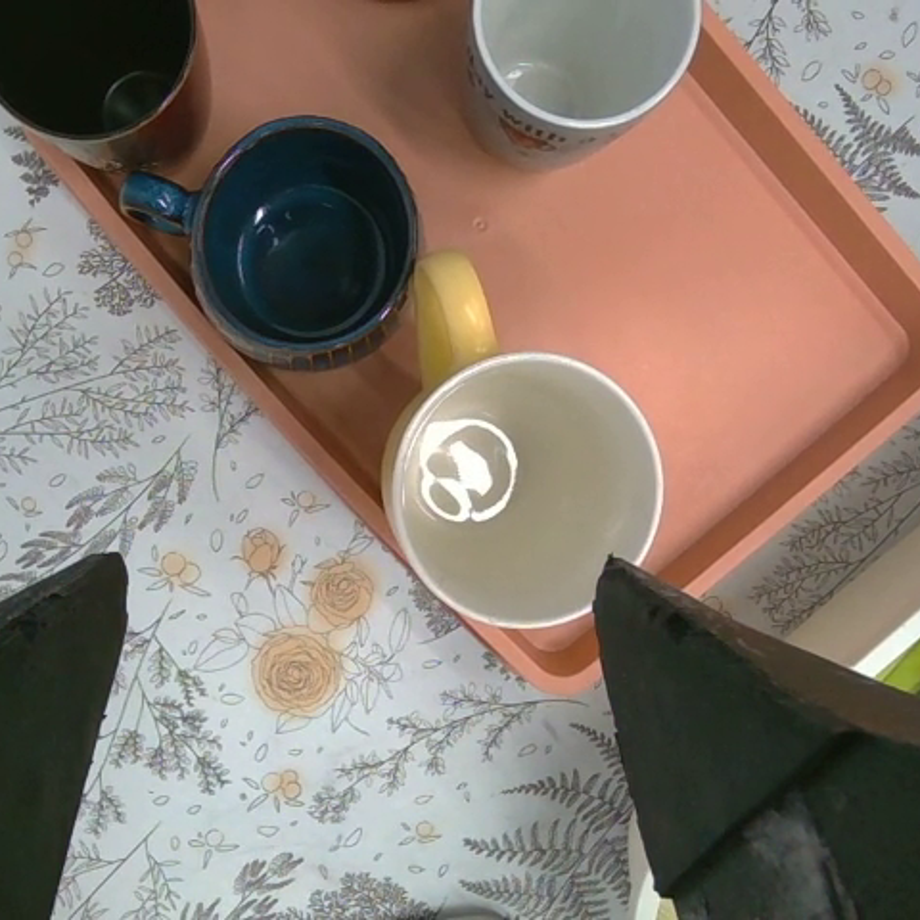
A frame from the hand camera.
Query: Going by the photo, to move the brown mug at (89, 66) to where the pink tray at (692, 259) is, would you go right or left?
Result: Right
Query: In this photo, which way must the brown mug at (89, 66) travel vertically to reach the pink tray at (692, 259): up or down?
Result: Down
